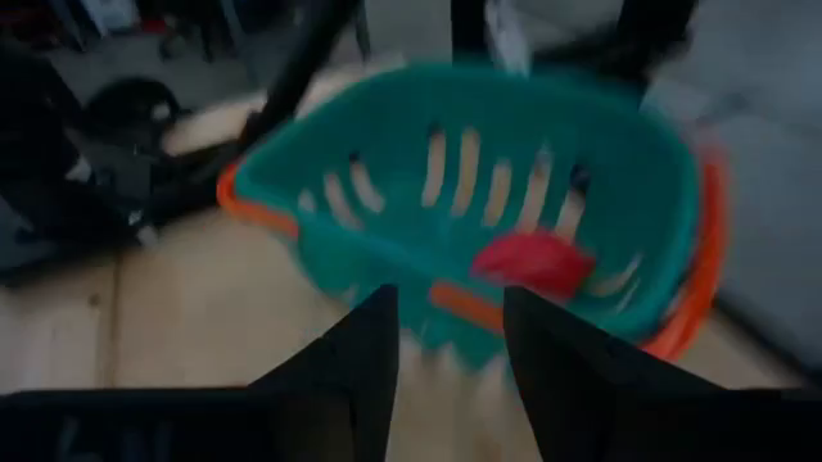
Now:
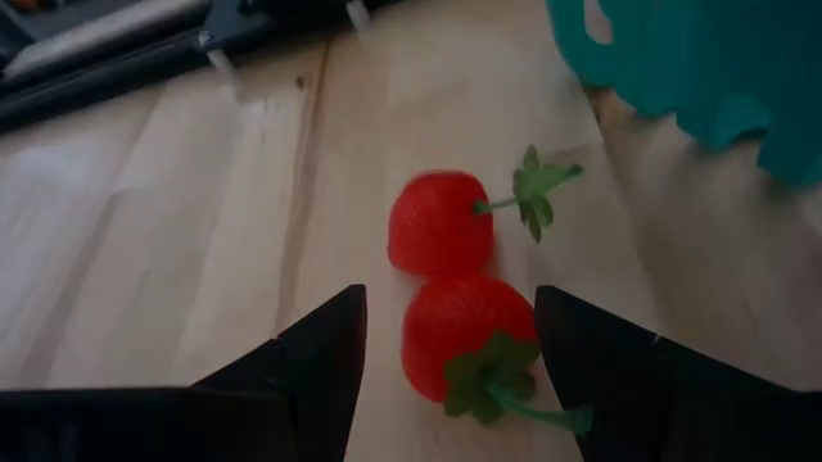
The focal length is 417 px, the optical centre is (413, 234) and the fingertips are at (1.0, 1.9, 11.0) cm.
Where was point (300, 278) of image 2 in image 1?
out of view
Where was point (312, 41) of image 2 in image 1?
[101, 256]
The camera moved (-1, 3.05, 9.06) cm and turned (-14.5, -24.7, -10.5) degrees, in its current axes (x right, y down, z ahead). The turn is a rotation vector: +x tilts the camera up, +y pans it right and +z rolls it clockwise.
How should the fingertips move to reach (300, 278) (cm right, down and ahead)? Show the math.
Same point in image 1: out of view, so can't triangulate
Estimated depth ≈ 17.6 cm
Right of the camera = (x - centre x) * depth / focal length = (300 - 413) * 17.6 / 417 = -4.8 cm
Down from the camera = (y - centre y) * depth / focal length = (278 - 234) * 17.6 / 417 = 1.9 cm
From the fingertips = (right, down, depth) - fingertips = (-4.8, 1.9, 17.6) - (1.0, 1.9, 11.0) = (-5.8, 0.0, 6.6) cm
If I closed now, would that point be between the fingertips? no
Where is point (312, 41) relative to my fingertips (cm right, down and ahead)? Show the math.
Same point in image 1: (101, 256)
Lens distortion: small
Corrected for the turn = (101, 256) rotated by (14.5, 24.7, 10.5) degrees = (328, 120)
Parallax in y = 120 - 41 = 79 px
Pixels from centre = 120 - 234 = -114 px
Depth = (focal length * move down - pixels from centre * move ahead) / parallax = (417 * 3.05 - (-114) * 9.06) / 79 = (1271.85 - (-1032.84)) / 79 = 2304.69 / 79 = 29.2 cm
Right of the camera = (x - centre x) * depth / focal length = (312 - 413) * 29.2 / 417 = -7.1 cm
Down from the camera = (y - centre y) * depth / focal length = (41 - 234) * 29.2 / 417 = -13.5 cm
From the fingertips = (right, down, depth) - fingertips = (-7.1, -13.5, 29.2) - (1.0, 1.9, 11.0) = (-8.1, -15.4, 18.2) cm
If I closed now, would that point be between the fingertips? no
